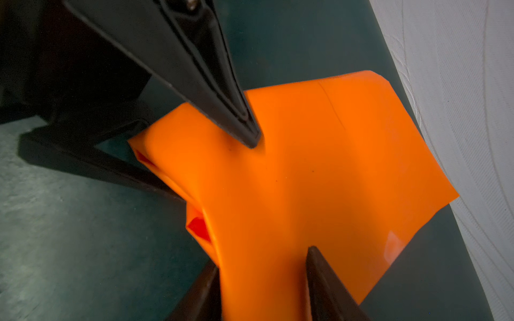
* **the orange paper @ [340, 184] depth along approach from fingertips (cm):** 5
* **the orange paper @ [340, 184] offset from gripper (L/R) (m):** right by 0.06
